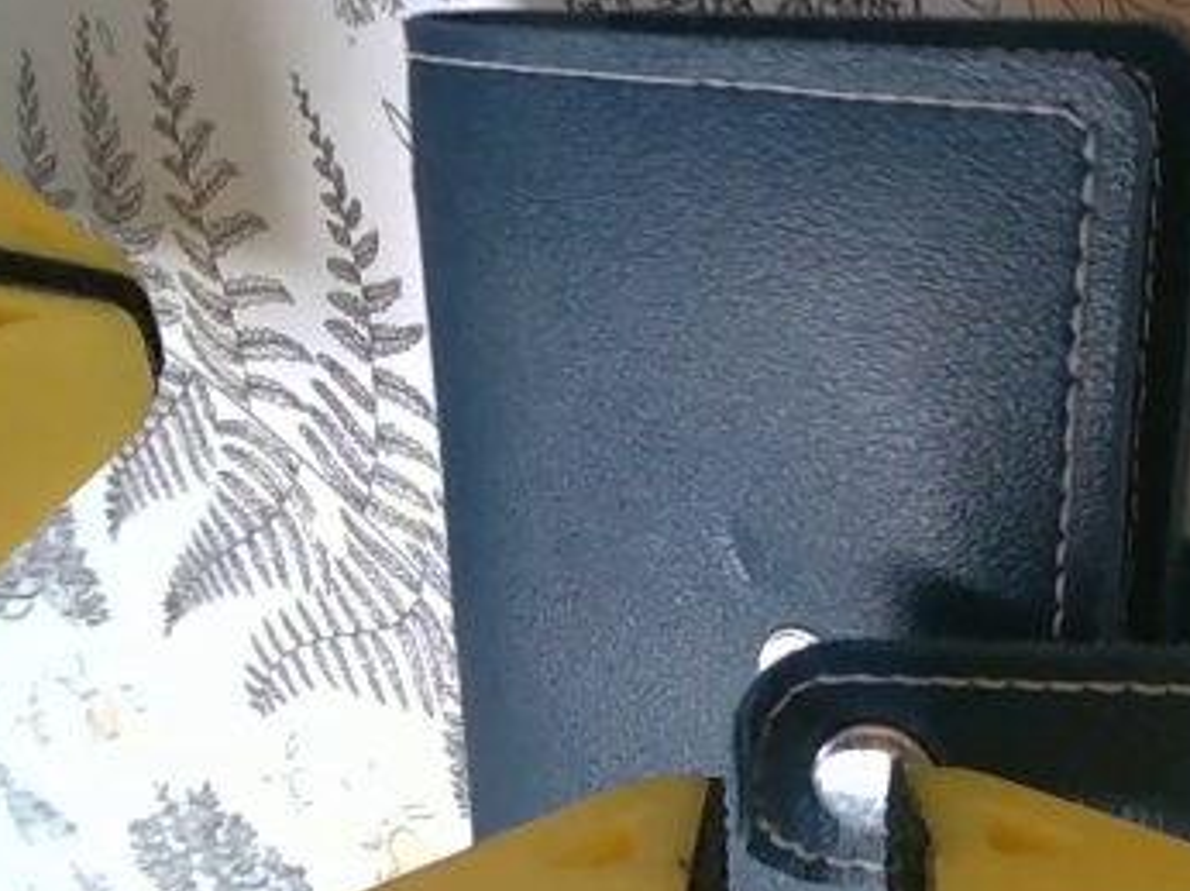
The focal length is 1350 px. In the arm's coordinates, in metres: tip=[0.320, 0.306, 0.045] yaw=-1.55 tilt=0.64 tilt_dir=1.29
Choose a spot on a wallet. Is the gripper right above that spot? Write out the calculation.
Wallet: at (816, 307)
Spot straight below the gripper: (863, 783)
Error right in the picture ≈ -0.010 m
Error up in the picture ≈ 0.033 m
Picture right, in the arm's axes = (cos(yaw), sin(yaw)) = (cos(-1.55), sin(-1.55)) = (0.021, -1.000)
Picture up, in the arm's axes = (-sin(yaw), cos(yaw)) = (1.000, 0.021)
Move = error right × picture right + error up × picture up = -0.010 × (0.021, -1.000) + 0.033 × (1.000, 0.021) = (0.033, 0.011) m
Goal = tip + move = (0.320, 0.306) + (0.033, 0.011) = (0.353, 0.317) m
Distance to move = √(0.033² + 0.011²) = 0.035 m
Lined up (within 0.02 m)? 0.035 ≥ 0.02, so no
